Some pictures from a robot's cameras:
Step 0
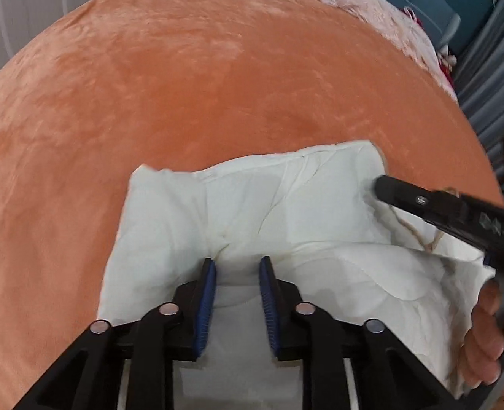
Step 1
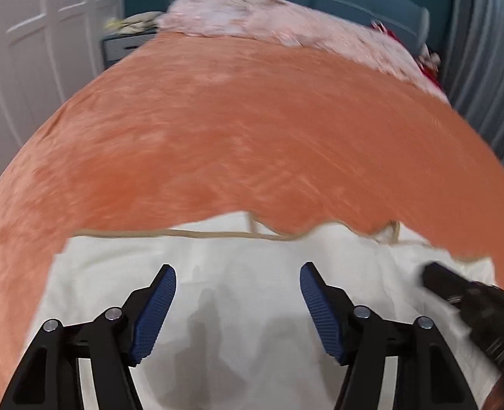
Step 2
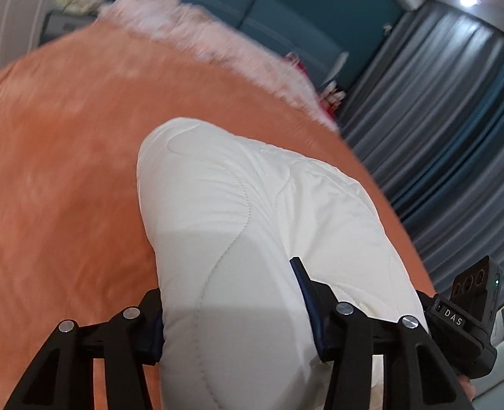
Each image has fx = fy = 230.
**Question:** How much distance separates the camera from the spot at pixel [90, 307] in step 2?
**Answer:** Approximately 182 millimeters.

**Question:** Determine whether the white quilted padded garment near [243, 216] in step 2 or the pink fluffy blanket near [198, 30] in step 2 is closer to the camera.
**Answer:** The white quilted padded garment is in front.

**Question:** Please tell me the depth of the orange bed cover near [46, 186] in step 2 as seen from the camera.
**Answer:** It's roughly 222 millimeters from the lens.

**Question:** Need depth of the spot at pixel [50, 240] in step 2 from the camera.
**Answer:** It's 191 millimeters away.

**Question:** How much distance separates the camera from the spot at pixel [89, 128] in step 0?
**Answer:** I'd estimate 136 millimeters.

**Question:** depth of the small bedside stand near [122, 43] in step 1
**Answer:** Its depth is about 1096 millimeters.

